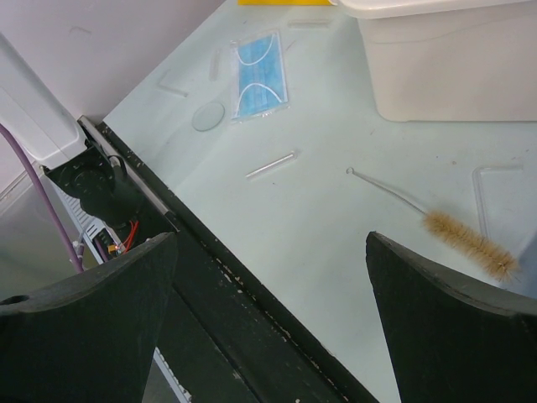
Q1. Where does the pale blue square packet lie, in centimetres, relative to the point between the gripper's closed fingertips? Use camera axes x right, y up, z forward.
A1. -1.8, 20.6, 38.4

